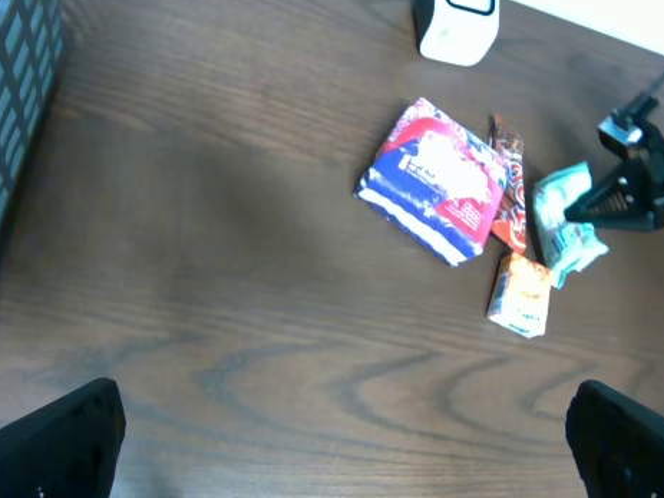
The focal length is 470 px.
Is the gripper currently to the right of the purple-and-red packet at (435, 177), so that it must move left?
No.
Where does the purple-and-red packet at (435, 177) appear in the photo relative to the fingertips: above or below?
Above.
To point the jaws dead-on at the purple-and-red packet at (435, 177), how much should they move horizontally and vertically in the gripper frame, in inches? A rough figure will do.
4 inches to the right, 3 inches down.
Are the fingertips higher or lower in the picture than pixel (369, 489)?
Higher.
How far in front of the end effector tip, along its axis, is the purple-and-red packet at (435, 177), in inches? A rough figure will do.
15 inches.
